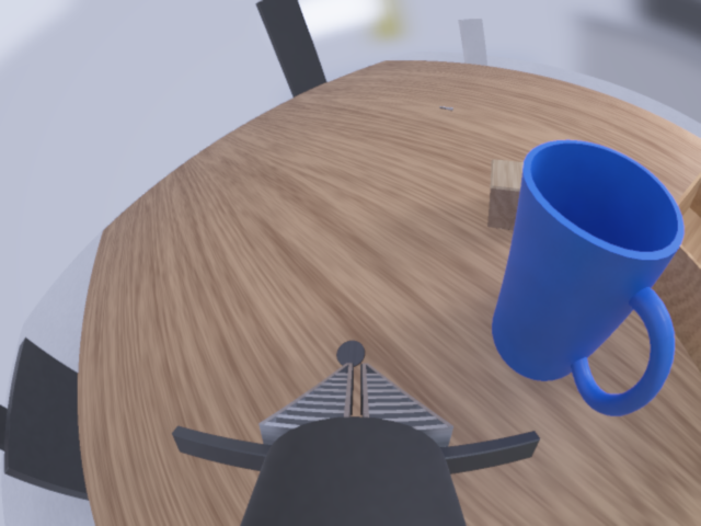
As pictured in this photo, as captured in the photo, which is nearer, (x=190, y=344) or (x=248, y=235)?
(x=190, y=344)

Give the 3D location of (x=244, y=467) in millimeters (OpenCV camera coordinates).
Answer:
(-37, 72, 77)

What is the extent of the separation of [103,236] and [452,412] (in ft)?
2.56

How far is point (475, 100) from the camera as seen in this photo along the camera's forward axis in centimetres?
39.9

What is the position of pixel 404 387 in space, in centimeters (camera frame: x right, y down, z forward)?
(3.2, 7.4, 15.6)

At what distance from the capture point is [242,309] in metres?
0.23

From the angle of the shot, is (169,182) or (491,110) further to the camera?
(169,182)

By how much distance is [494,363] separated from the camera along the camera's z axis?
0.15 m

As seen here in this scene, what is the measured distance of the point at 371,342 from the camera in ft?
0.59

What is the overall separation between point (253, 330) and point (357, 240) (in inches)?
4.57

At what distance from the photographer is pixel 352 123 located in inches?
17.23

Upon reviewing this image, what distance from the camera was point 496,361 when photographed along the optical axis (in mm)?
148

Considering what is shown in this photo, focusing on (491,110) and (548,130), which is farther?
(491,110)

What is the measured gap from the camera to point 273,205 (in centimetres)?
32.7

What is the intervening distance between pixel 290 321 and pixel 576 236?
7.50 inches

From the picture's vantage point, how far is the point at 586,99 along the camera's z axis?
1.122ft

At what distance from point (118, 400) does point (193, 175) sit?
0.46 metres
